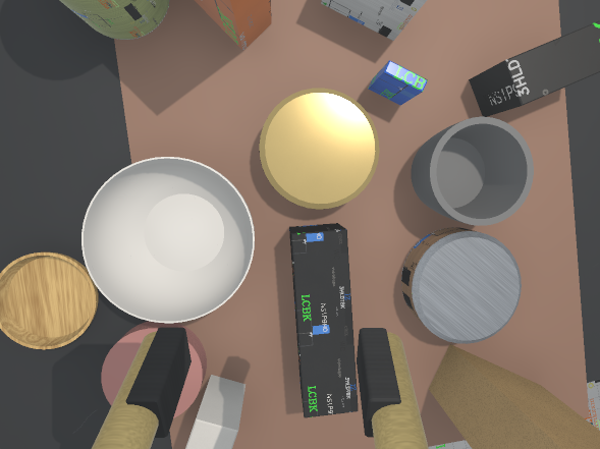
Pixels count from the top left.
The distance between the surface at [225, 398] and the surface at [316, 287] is 10.5 centimeters.
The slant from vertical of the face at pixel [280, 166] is 90 deg.
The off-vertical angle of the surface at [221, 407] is 0 deg.
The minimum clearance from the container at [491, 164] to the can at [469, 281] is 0.7 centimeters.
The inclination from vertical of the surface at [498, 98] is 0 deg.
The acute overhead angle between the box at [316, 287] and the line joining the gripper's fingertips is 86 deg.
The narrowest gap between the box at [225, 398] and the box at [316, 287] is 4.2 centimeters.
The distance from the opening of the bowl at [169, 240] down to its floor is 4.3 centimeters.
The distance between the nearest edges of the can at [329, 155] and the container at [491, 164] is 3.1 centimeters.
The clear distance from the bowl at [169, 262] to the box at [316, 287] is 2.4 centimeters.
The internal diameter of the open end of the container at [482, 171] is 6.4 centimeters.
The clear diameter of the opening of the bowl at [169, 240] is 10.6 centimeters.
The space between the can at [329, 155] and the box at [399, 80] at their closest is 2.1 centimeters.
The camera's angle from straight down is 7 deg.
